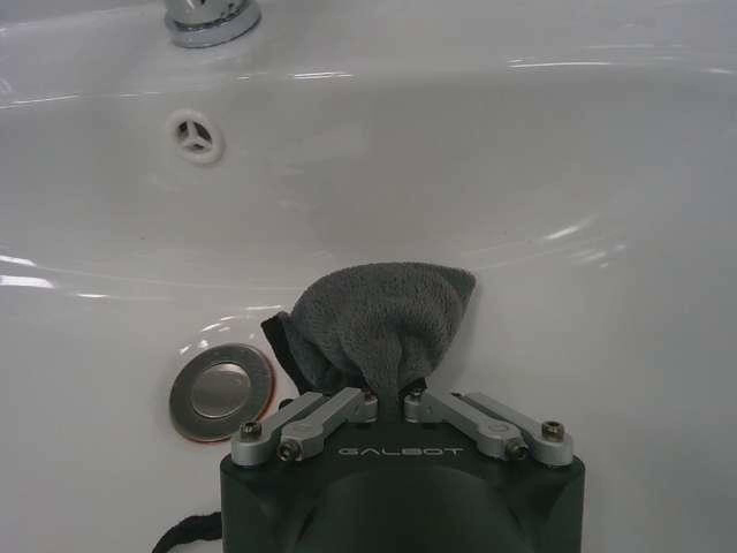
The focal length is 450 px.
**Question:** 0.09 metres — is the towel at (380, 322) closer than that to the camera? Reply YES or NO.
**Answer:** NO

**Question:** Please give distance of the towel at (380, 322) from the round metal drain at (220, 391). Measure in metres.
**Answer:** 0.128

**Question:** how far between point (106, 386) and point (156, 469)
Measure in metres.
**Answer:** 0.065

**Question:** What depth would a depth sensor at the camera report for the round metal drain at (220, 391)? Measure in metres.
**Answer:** 0.254

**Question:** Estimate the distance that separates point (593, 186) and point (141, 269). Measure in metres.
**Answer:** 0.256

